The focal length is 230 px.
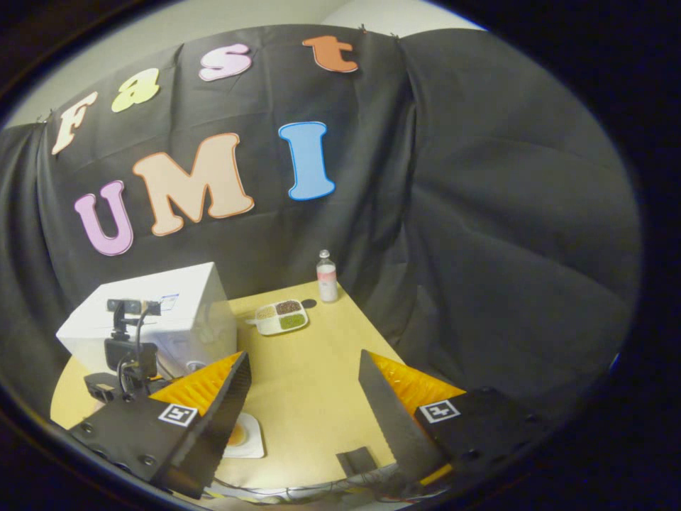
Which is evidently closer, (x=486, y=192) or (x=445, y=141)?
(x=486, y=192)

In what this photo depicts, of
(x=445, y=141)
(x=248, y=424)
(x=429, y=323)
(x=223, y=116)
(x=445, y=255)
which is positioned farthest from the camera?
(x=429, y=323)

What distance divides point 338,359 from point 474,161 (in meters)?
0.75

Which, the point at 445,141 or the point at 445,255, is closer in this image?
the point at 445,141

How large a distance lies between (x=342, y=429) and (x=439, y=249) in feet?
2.31

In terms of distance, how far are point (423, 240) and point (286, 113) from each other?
0.70 metres

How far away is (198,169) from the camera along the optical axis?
1.770 ft

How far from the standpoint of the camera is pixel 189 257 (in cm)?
63.7

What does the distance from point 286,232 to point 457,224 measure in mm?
578

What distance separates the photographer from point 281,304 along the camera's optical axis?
715mm

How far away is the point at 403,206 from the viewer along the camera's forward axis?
851mm

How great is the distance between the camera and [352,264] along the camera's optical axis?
0.87 meters

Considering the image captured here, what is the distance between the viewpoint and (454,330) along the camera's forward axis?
76.7 cm

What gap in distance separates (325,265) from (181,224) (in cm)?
48.5

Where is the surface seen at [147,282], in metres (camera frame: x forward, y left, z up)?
(0.419, 0.485, -0.077)

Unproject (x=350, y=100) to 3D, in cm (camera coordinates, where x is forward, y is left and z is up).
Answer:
(61.8, -6.5, 61.5)

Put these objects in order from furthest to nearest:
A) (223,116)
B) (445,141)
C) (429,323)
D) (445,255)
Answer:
(429,323) > (445,255) > (445,141) > (223,116)

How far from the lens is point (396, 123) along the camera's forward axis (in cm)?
69.5

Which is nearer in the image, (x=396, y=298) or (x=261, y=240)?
(x=261, y=240)

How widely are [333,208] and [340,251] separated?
0.587ft

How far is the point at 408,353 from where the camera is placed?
104.5 cm

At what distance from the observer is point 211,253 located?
663mm

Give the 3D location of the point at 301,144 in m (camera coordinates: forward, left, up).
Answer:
(0.629, 0.108, 0.398)
